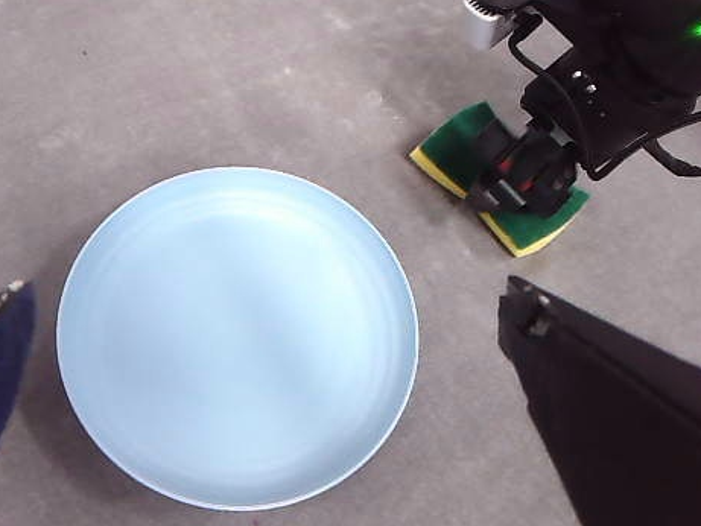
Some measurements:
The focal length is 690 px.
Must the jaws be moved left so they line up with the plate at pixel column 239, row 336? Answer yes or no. yes
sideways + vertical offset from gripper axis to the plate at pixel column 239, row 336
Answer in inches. left by 0.7 inches and down by 6.3 inches
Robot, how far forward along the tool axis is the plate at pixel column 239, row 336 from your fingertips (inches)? 8.7 inches
